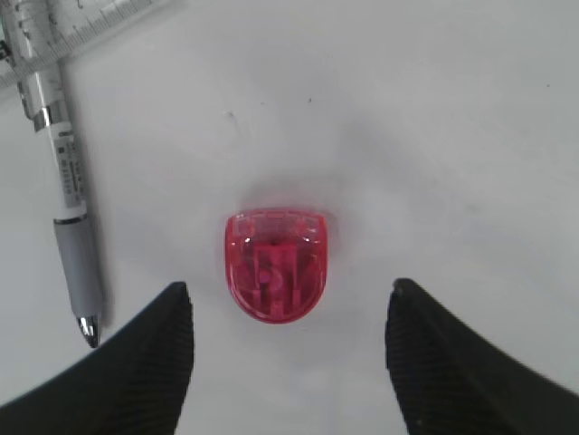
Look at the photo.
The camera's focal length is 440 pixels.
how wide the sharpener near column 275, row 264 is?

The breadth of the sharpener near column 275, row 264 is about 36 millimeters.

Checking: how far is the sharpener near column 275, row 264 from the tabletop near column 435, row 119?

The distance separating the sharpener near column 275, row 264 and the tabletop near column 435, row 119 is roughly 76 millimeters.

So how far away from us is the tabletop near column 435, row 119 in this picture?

Looking through the camera, the tabletop near column 435, row 119 is about 157 millimeters away.

